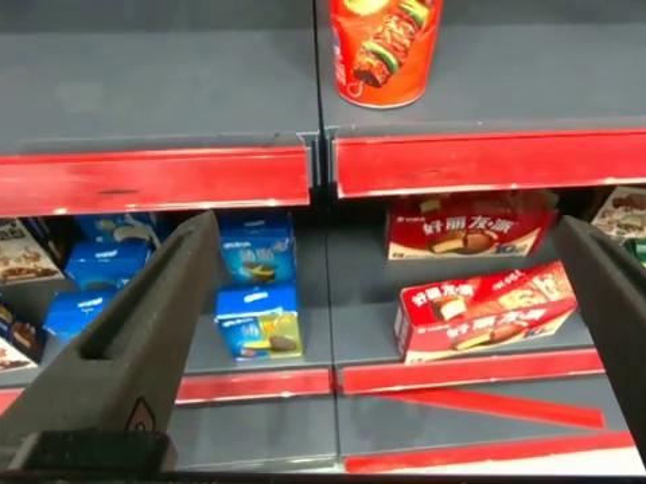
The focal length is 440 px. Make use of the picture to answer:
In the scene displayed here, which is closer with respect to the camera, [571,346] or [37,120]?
[37,120]

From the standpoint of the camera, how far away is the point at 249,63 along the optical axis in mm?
350

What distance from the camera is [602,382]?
90.5 cm

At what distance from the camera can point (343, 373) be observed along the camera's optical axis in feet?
2.03

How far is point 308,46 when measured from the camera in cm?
36.2

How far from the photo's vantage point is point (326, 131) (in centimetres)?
30.2

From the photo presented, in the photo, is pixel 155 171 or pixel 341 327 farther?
pixel 341 327

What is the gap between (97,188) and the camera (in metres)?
0.31

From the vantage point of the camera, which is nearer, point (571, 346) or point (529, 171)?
point (529, 171)

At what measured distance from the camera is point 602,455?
0.91 m

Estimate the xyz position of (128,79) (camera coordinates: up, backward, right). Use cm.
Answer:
(12.1, -34.1, -14.4)

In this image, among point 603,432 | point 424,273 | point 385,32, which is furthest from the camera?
point 603,432

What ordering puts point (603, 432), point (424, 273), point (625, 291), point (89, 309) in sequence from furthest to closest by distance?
point (603, 432)
point (424, 273)
point (89, 309)
point (625, 291)

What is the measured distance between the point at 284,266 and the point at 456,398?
51.5 cm

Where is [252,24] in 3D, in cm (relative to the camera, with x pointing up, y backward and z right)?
(18.7, -38.4, -6.0)

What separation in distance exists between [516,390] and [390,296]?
44.5cm

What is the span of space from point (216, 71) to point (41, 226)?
17.73 inches

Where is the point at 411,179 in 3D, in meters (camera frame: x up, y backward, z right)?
(0.044, -0.305, 0.062)

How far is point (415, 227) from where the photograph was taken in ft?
2.15

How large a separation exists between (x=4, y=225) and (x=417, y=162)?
584 mm

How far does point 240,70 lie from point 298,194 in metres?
0.11

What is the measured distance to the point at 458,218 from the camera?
64.1 cm

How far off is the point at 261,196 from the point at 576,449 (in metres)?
0.96
